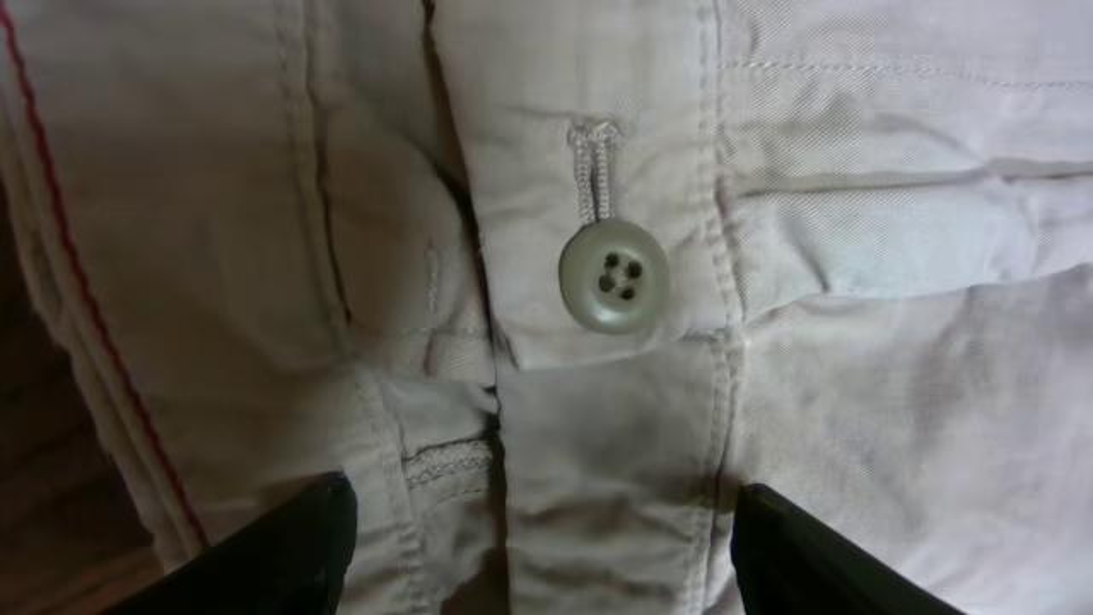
Operator: the button, width
Tell me briefly.
Robot: From the image, the width of the button is estimated at 1.7 cm.
